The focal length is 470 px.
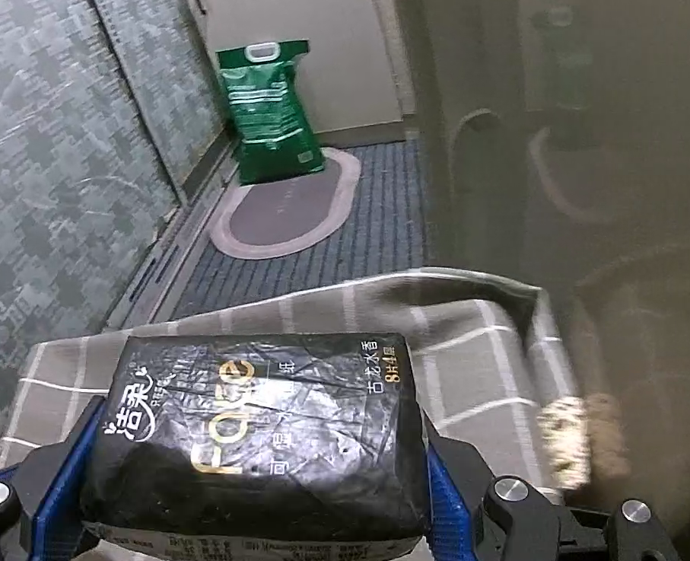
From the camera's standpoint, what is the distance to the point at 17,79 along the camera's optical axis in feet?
1.898

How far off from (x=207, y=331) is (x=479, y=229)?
399mm

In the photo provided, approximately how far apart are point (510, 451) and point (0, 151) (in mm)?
752

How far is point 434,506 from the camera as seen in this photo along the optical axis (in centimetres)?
8.7

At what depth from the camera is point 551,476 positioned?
0.154 meters

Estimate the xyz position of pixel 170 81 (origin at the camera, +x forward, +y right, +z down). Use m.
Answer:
(1.148, -0.467, -0.560)

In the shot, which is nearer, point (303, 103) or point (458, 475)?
point (458, 475)

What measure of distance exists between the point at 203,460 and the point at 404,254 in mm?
937

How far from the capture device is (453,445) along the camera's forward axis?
9.8 cm

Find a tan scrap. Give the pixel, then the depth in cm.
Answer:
(575,438), 16.9 cm

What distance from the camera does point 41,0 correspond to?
61.2 centimetres

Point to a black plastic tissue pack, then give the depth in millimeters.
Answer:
[264,438], 87 millimeters

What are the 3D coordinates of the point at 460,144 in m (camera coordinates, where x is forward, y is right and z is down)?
(0.484, 0.130, -0.145)

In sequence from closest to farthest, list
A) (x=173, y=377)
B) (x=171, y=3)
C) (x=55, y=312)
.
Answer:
(x=173, y=377), (x=55, y=312), (x=171, y=3)

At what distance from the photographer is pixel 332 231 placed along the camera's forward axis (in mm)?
1119

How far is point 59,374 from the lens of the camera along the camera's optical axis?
234 millimetres

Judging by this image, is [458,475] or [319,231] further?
[319,231]

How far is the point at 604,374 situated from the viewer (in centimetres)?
17.3

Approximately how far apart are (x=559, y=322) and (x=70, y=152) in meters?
0.823
